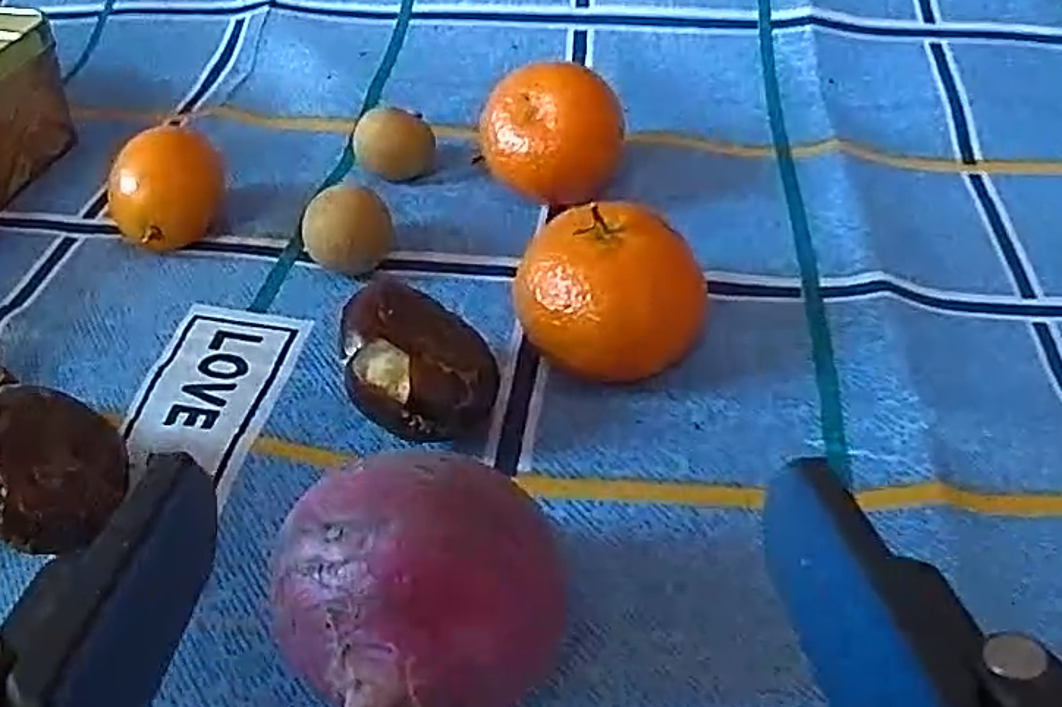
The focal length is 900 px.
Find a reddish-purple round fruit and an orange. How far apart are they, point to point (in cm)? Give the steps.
Reddish-purple round fruit: at (414, 568), depth ≈ 13.1 cm
Orange: at (609, 283), depth ≈ 21.1 cm
Difference across the image ≈ 5.6 cm
Depth difference = 21.1 − 13.1 = 8.0 cm
Straight-line distance = √(difference across the image² + depth difference²) = √(5.6² + 8.0²) = 9.8 cm
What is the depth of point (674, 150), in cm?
31.7
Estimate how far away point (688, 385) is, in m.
0.22
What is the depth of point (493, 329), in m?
0.24
